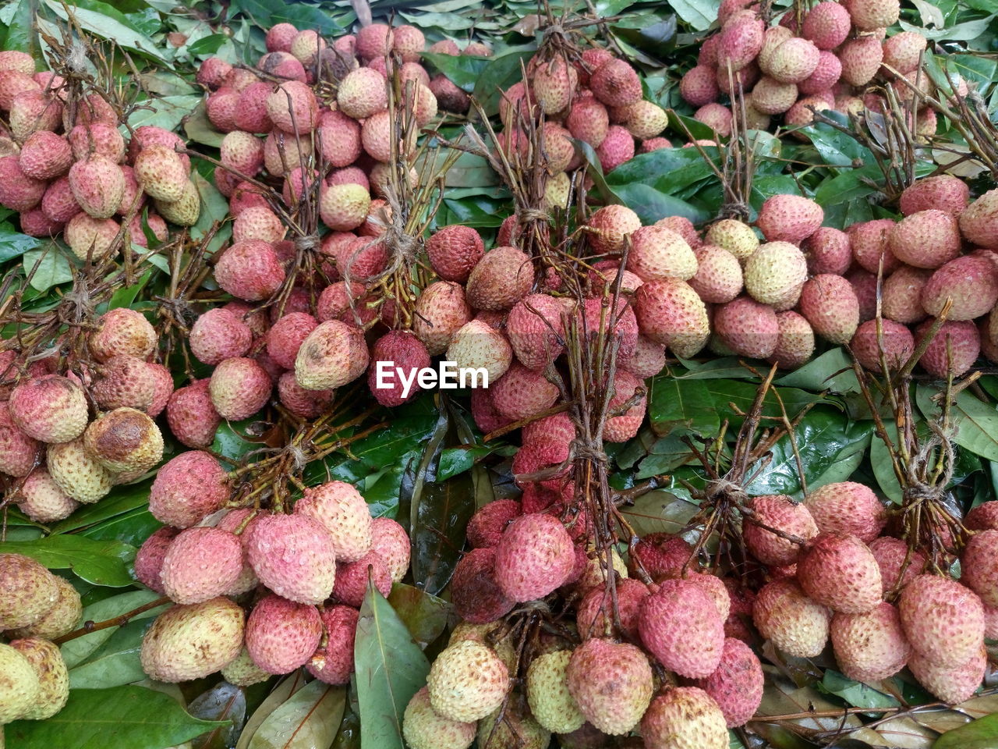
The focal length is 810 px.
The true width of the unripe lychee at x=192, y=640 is 2.3 cm.
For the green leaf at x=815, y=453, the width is 2.6 cm.
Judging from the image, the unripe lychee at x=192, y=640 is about 3.5 cm long.
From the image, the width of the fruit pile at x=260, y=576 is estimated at 8.4 cm.
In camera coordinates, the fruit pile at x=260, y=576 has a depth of 25.2 cm.
